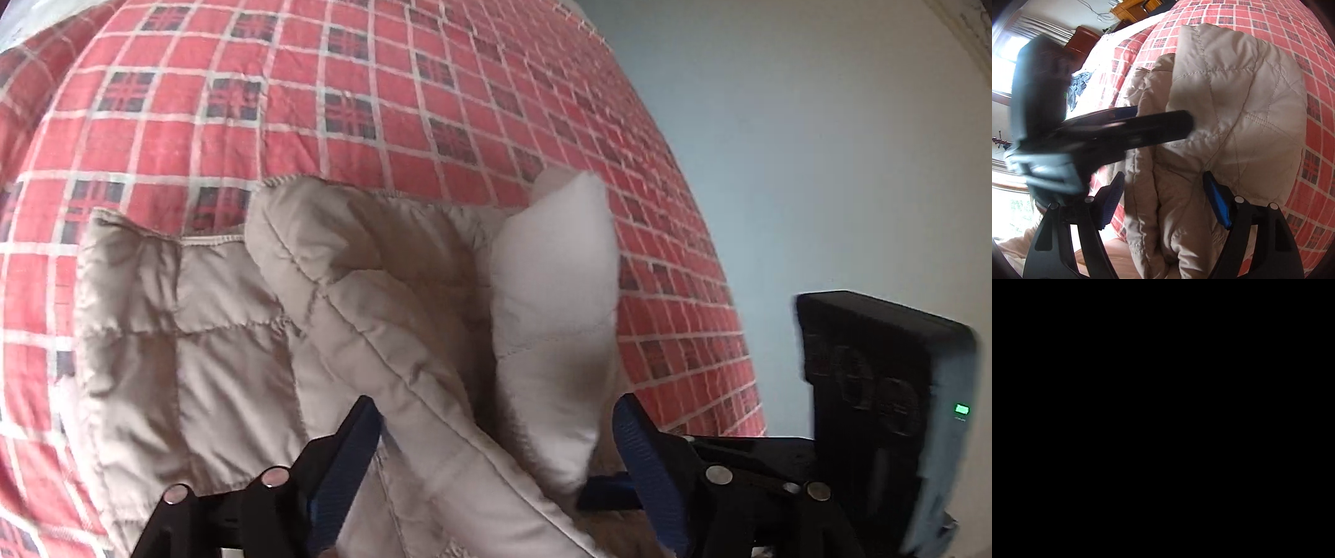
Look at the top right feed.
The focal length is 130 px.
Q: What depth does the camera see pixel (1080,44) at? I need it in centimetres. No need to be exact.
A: 167 centimetres
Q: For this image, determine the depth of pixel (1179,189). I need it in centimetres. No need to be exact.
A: 11 centimetres
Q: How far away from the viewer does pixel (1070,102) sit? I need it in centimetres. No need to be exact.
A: 152 centimetres
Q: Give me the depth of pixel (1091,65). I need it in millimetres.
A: 1469 millimetres
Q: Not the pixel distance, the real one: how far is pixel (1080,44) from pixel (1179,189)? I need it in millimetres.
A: 3041 millimetres
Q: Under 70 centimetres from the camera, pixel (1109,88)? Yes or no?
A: Yes
